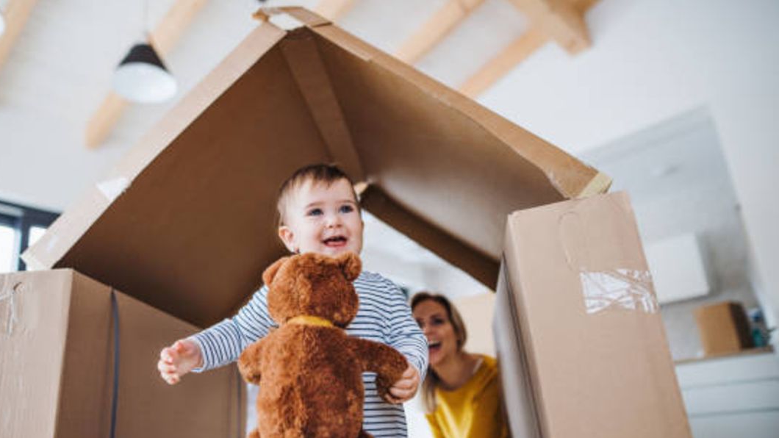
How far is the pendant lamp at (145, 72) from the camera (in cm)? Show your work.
Opposite edges: (112, 80), (176, 80)
True span ≈ 23.1 cm
Apparent span = 176 − 112 = 64 px
Focal length ≈ 520 px
Distance from the camera = focal length × true span / apparent span = 520 × 23.1 / 64 = 187.7 cm
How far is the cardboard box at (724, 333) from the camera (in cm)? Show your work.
Opposite edges: (718, 301), (729, 355)
True span ≈ 26.2 cm
Apparent span = √((729 − 718)² + (355 − 301)²) = 55 px
Distance from the camera = focal length × true span / apparent span = 520 × 26.2 / 55 = 247.7 cm
